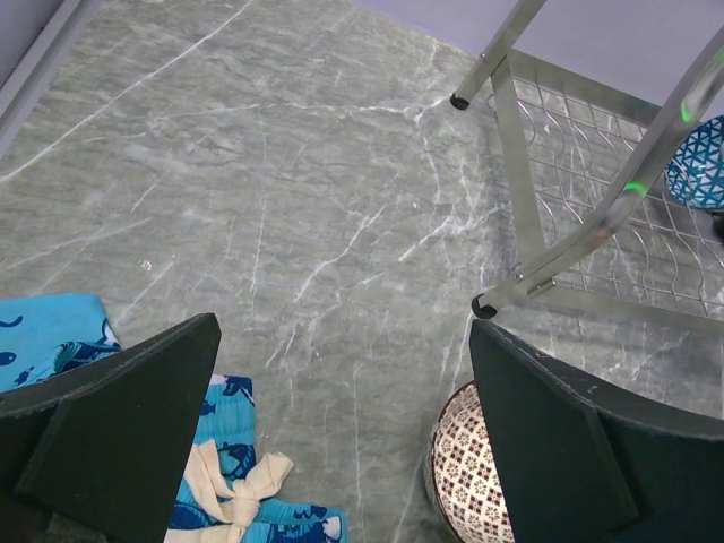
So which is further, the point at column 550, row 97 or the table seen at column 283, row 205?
It's the point at column 550, row 97.
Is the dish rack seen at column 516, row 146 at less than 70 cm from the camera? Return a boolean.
True
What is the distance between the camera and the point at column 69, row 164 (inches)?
That's 12.9 in.
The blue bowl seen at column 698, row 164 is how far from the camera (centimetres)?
About 51.9 cm from the camera.
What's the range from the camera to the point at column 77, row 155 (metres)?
Maybe 0.333 m.
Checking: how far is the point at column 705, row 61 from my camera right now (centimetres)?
Roughly 23.0 cm.
